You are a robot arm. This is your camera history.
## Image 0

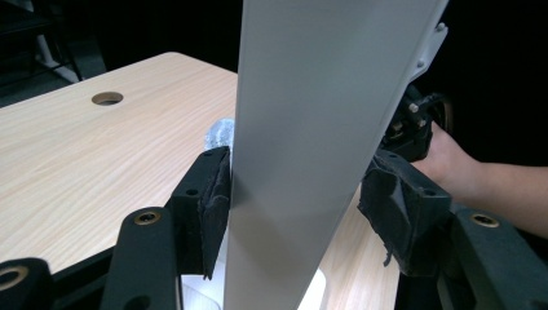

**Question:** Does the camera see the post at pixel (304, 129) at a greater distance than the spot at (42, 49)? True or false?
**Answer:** false

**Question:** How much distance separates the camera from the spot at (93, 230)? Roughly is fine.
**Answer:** 29 cm.

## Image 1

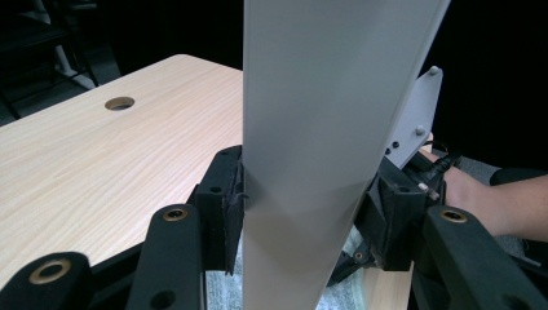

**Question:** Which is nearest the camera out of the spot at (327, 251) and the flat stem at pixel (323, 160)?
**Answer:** The nearer one is the flat stem at pixel (323, 160).

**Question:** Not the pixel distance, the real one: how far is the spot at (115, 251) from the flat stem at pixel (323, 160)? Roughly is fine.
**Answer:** Estimated: 29 cm.

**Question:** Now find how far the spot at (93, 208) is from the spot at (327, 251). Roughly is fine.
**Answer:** ~32 cm

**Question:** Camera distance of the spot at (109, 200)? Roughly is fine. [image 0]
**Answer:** Roughly 32 cm.

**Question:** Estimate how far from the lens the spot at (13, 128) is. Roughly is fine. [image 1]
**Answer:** Its depth is about 43 cm.

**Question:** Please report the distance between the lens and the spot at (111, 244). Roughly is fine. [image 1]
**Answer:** Close to 29 cm.

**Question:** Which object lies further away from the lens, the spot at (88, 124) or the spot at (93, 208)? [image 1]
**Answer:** The farther one is the spot at (88, 124).

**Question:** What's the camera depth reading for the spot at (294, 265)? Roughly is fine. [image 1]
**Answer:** It's about 12 cm away.

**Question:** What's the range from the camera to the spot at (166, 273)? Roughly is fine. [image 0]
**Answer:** Depth: 5 cm.

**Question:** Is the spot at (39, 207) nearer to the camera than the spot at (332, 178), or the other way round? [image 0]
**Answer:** It's the spot at (332, 178).

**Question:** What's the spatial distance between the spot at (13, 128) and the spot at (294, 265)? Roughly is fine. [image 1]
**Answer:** About 52 cm, straight-line.

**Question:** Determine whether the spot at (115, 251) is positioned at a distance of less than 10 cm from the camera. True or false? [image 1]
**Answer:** false

